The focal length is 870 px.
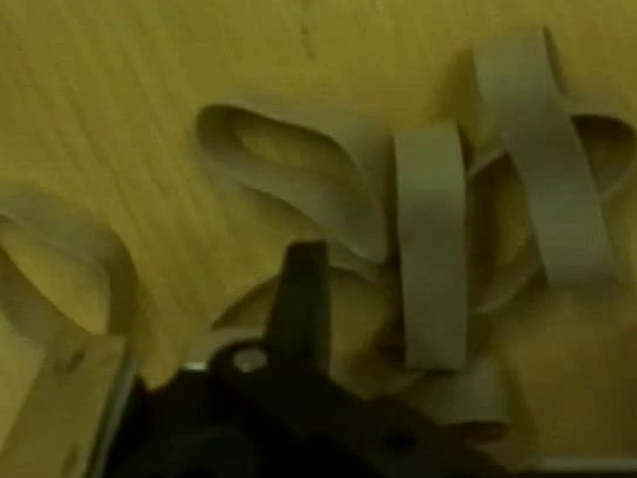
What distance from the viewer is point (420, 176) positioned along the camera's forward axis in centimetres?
16.5

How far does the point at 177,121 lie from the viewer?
20.0 cm

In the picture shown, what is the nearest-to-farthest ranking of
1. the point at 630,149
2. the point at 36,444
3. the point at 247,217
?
the point at 36,444 < the point at 630,149 < the point at 247,217

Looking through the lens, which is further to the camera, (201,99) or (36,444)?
(201,99)

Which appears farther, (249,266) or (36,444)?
(249,266)

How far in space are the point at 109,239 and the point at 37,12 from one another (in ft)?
0.183

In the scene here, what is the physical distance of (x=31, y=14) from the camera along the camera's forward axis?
0.199 meters

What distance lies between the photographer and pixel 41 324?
24.0cm

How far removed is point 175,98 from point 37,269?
0.221ft

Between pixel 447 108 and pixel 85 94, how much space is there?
0.084 metres

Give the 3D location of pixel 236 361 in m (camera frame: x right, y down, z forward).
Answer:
(-0.011, 0.016, 0.119)

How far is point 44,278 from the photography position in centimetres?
23.5

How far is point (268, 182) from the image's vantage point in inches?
7.61

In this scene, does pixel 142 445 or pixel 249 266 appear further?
pixel 249 266

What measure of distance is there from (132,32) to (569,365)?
123 millimetres

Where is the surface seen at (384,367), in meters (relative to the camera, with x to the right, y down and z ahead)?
(0.016, 0.029, 0.202)

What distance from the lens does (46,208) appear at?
0.217 m

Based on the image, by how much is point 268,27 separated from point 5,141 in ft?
0.249

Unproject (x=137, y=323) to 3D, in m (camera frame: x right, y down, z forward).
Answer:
(-0.046, 0.021, 0.231)

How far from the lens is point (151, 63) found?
19.5cm

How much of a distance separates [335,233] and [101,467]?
0.095m

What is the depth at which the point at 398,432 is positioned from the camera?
0.095 meters

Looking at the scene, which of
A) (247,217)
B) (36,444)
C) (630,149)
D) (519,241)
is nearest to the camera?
(36,444)
